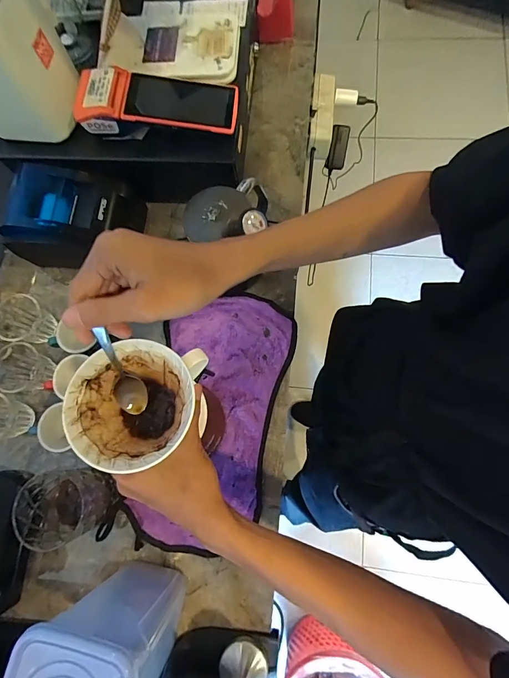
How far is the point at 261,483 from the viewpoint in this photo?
477 mm

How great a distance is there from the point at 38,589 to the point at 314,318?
44.48 inches

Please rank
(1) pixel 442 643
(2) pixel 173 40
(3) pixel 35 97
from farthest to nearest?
1. (2) pixel 173 40
2. (3) pixel 35 97
3. (1) pixel 442 643

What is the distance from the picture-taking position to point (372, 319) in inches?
17.95

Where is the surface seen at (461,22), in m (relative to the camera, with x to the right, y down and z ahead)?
(1.057, -1.619, 1.803)

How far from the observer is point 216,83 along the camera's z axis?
51.1 centimetres

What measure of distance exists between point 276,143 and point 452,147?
160.9cm

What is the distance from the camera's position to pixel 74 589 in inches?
18.32

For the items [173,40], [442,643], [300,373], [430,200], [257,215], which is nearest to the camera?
[442,643]

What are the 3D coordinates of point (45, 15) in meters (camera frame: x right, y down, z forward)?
(-0.269, -0.417, 0.454)

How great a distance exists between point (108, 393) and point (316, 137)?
57.2 centimetres

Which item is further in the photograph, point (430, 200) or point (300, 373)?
point (300, 373)

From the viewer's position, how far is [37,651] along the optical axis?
27.8 centimetres

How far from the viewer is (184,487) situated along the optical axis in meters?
0.311

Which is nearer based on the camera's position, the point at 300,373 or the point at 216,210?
the point at 216,210

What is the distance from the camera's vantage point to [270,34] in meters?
0.658

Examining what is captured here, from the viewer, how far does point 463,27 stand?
5.945 ft

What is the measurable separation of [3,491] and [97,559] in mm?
159

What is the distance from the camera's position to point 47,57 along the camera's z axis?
1.434 feet

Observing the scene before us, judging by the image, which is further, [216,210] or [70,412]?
[216,210]

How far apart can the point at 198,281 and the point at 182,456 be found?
165 millimetres

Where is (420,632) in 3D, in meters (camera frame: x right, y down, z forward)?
(0.130, 0.230, 0.276)

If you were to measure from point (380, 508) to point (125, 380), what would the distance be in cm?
33.4
